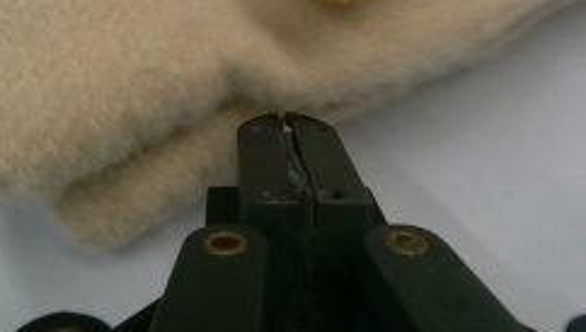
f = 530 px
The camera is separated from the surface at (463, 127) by 133 mm.
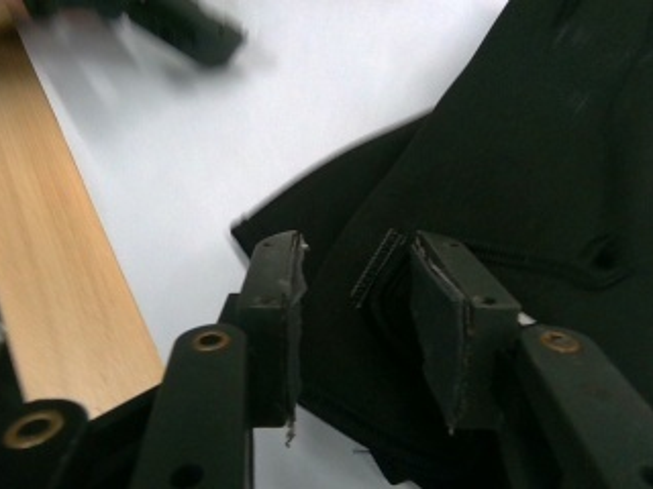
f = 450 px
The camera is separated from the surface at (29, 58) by 221 mm.
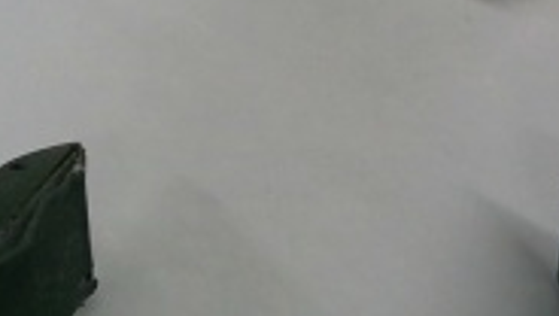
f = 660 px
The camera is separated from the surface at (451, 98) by 126 mm.
